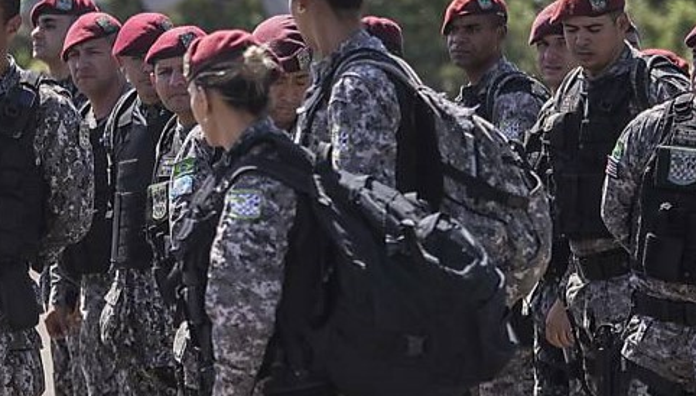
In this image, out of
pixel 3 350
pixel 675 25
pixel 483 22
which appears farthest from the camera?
pixel 675 25

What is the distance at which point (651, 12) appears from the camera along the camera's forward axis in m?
78.2

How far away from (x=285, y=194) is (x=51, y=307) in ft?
24.6

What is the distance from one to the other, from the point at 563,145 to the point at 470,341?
526cm

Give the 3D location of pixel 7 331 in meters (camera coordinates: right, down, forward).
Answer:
(-1.20, 0.47, 13.21)

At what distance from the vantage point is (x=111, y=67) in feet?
54.9

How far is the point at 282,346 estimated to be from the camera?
31.5 feet

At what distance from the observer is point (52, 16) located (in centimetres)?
1791

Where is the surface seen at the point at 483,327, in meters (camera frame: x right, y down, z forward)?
(0.33, 0.32, 9.28)

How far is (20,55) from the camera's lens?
6975 cm

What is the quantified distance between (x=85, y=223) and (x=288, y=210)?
13.9 feet

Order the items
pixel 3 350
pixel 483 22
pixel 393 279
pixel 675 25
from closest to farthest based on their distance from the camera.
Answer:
1. pixel 393 279
2. pixel 3 350
3. pixel 483 22
4. pixel 675 25

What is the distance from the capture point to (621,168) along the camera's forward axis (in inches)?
512

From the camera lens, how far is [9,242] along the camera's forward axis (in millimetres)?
13119

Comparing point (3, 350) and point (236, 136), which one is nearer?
point (236, 136)

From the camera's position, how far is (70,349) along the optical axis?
17.0m

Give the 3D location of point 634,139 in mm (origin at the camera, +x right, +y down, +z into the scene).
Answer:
(987, -201, 12906)

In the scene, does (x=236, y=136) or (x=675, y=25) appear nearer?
(x=236, y=136)

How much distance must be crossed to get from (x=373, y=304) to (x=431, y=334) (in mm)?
173

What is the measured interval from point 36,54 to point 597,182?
4.71 m

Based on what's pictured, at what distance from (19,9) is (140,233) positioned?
159cm

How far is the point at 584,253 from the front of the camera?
1425 cm

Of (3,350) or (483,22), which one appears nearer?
(3,350)
